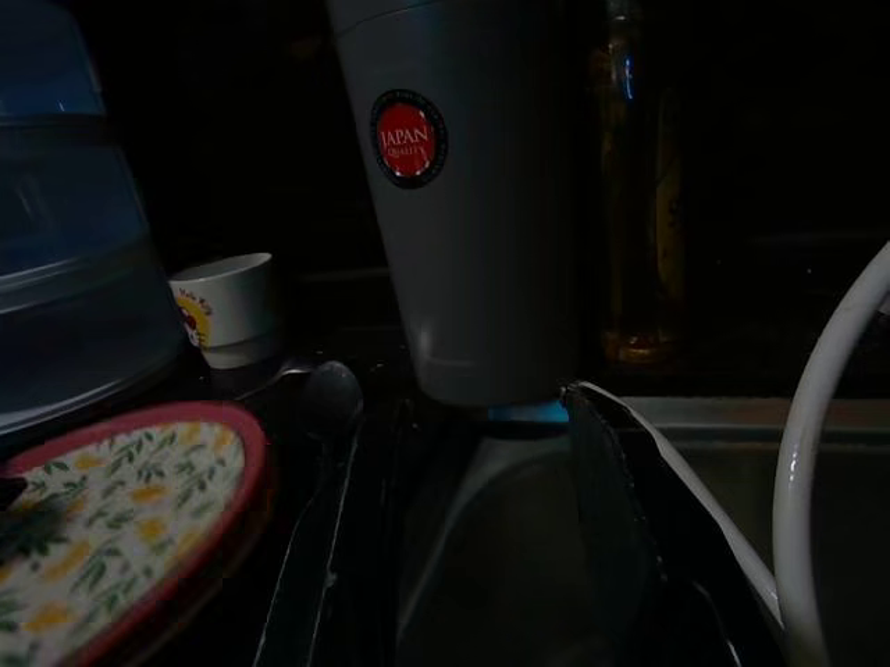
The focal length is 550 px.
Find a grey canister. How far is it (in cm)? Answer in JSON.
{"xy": [472, 209], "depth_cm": 28.7}
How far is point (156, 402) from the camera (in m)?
0.43
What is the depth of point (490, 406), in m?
0.33
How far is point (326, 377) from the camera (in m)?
0.37
